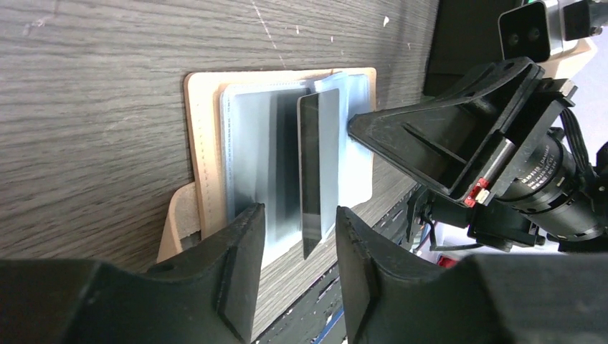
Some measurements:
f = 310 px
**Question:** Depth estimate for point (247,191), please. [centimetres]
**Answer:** approximately 14 centimetres

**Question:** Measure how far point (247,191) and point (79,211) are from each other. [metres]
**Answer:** approximately 0.07 metres

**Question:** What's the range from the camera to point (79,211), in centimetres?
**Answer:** approximately 9 centimetres

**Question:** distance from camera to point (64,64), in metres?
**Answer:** approximately 0.08 metres

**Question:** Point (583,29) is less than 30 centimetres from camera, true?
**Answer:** yes

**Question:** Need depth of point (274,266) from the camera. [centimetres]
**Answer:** approximately 19 centimetres

